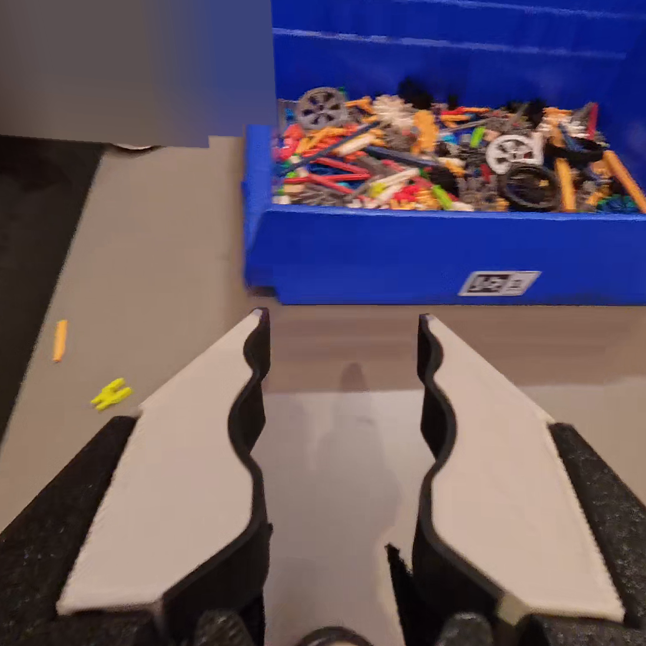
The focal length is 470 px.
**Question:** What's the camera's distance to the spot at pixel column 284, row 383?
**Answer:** Around 28.3 centimeters.

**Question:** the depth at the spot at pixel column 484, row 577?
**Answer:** Around 6.1 centimeters.

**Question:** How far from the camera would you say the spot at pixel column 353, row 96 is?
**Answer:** Around 39.4 centimeters.

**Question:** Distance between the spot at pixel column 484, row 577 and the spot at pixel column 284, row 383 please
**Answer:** Around 22.6 centimeters.

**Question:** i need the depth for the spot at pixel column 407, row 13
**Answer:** Around 34.7 centimeters.

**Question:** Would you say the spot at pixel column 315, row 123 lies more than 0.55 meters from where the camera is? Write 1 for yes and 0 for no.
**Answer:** 0

